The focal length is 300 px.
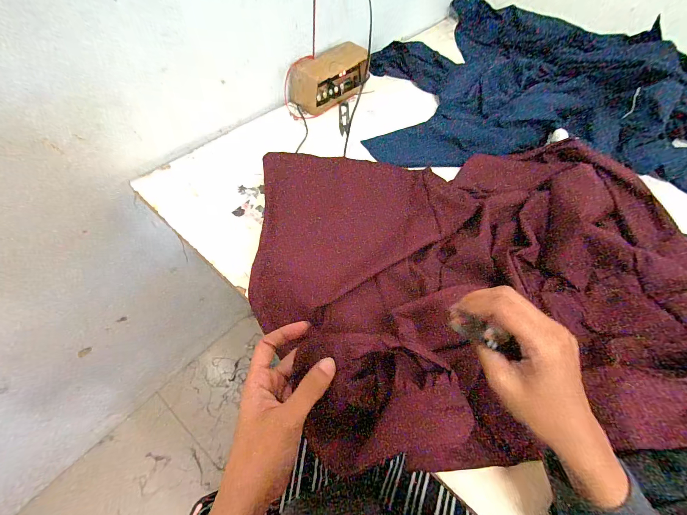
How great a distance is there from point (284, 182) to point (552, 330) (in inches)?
17.04

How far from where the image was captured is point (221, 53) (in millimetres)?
512

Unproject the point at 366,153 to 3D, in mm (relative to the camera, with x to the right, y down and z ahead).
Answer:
(46, -210, 610)

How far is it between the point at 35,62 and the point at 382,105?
576 mm

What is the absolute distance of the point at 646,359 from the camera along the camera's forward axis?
40.4 centimetres

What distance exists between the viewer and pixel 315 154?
59.2 centimetres

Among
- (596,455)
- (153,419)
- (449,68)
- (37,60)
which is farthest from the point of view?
(153,419)

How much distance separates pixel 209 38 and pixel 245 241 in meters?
0.333

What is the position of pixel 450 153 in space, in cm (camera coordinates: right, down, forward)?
(22.2, -21.5, 62.1)

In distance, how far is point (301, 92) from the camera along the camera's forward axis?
63.6 cm

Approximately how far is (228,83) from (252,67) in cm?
6.1

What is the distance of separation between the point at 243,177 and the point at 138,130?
17.3cm

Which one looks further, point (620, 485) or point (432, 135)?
point (432, 135)

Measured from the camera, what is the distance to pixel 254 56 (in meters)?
0.562

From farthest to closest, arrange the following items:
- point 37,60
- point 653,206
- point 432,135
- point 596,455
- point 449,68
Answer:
1. point 449,68
2. point 432,135
3. point 653,206
4. point 37,60
5. point 596,455

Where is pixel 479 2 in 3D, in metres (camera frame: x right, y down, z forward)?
(0.434, -0.814, 0.959)

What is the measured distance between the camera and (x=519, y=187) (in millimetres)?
539

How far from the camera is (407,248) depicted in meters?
0.478

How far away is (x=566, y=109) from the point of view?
2.154ft

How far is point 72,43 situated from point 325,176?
0.368m

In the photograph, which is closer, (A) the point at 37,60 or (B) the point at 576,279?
(A) the point at 37,60

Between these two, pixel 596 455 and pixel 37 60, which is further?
pixel 37 60

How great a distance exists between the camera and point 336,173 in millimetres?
562
